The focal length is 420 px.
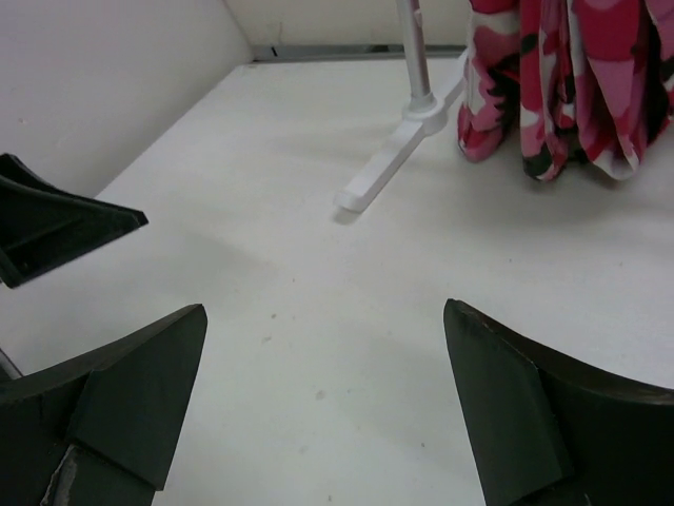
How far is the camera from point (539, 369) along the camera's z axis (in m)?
0.084

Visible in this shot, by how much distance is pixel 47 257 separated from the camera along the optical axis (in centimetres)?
28.1

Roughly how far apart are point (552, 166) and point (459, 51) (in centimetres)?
33.8

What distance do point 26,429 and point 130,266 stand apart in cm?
56.9

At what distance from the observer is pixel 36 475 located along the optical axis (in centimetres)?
6.7

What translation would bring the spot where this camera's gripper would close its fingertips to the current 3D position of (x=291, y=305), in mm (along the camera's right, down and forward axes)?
(-45, 32, 288)

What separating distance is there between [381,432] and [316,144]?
415 millimetres

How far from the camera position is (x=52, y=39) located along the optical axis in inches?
27.41

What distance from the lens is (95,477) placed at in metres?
0.082

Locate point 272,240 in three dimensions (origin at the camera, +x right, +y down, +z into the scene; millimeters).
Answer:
(-82, -18, 510)

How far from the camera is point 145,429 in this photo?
103 mm

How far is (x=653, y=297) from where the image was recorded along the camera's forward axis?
1.040 feet

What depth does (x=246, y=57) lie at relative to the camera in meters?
0.969

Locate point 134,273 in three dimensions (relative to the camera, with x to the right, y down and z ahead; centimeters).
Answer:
(-28.0, 2.4, 56.6)

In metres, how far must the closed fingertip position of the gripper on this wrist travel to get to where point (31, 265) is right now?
0.238

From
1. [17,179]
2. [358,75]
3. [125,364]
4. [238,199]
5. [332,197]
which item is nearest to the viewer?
[125,364]

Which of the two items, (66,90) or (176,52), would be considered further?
(176,52)

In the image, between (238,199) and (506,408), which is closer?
(506,408)

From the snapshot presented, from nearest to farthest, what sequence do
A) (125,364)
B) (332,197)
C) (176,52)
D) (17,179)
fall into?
(125,364) → (17,179) → (332,197) → (176,52)

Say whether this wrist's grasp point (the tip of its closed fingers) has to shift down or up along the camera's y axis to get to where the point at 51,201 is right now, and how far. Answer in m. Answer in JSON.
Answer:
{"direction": "up", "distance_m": 0.056}

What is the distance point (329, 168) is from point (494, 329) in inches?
18.65

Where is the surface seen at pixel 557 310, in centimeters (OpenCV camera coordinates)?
(17.8, 4.4, 33.8)

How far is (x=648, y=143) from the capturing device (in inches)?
14.83

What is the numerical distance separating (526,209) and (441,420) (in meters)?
0.222

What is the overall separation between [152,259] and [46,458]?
1.782 ft

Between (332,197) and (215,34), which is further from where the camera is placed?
(215,34)

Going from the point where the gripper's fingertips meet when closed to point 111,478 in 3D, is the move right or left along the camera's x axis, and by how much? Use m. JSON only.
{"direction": "left", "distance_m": 0.043}
